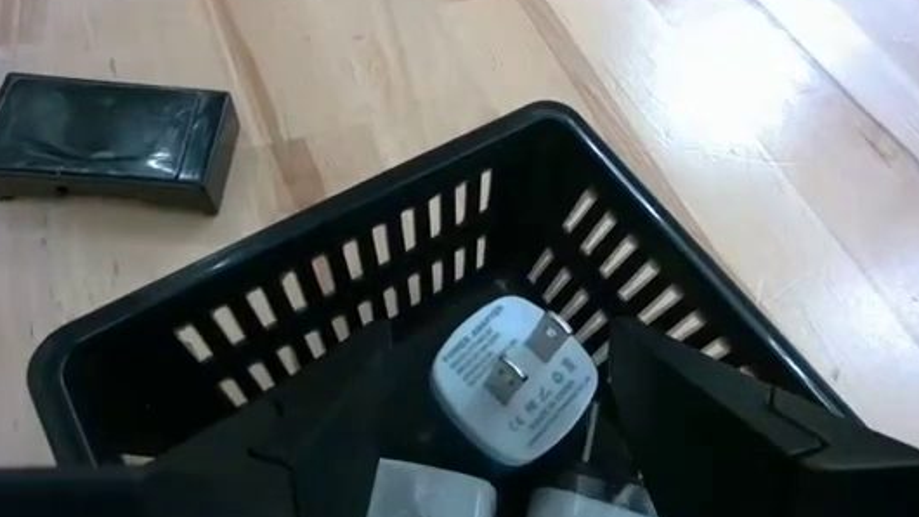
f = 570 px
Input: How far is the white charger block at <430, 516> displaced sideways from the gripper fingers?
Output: left by 1.6 cm
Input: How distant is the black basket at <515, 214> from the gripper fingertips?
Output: 4.1 cm
